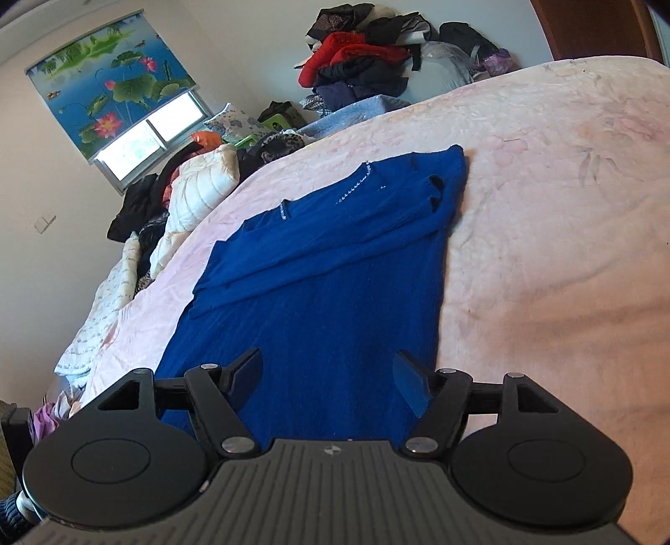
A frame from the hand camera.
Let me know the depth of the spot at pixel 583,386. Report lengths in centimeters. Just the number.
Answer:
12.5
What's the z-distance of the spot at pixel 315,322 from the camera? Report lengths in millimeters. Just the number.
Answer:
294
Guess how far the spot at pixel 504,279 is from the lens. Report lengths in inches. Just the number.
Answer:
8.2
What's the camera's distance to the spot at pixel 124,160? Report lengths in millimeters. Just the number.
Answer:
1885
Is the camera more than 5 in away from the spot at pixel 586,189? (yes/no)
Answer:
yes
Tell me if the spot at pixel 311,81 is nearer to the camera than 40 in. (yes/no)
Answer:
no
